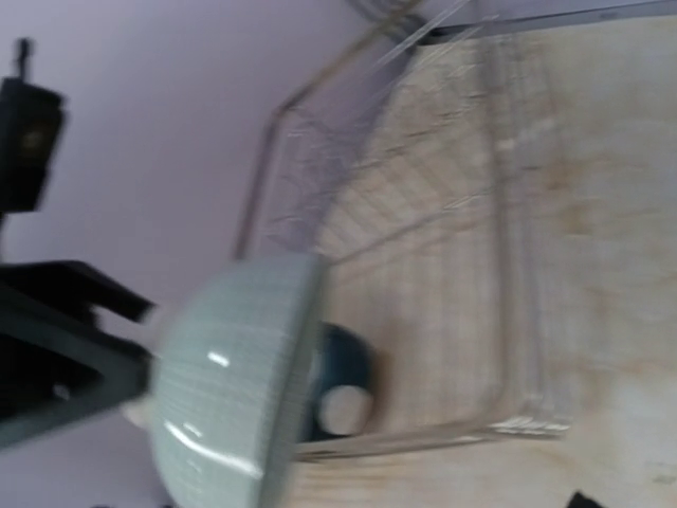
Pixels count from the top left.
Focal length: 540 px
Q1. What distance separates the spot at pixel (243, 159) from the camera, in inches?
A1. around 25.0 inches

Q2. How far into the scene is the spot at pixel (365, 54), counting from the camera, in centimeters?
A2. around 67.9 centimeters

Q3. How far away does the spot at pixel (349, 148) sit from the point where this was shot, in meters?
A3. around 0.694 meters

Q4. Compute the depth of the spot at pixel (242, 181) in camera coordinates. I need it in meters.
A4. around 0.640 meters

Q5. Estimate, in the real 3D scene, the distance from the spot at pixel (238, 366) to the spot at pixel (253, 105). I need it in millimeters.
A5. around 529 millimeters

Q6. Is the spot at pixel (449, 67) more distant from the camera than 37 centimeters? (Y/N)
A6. Y

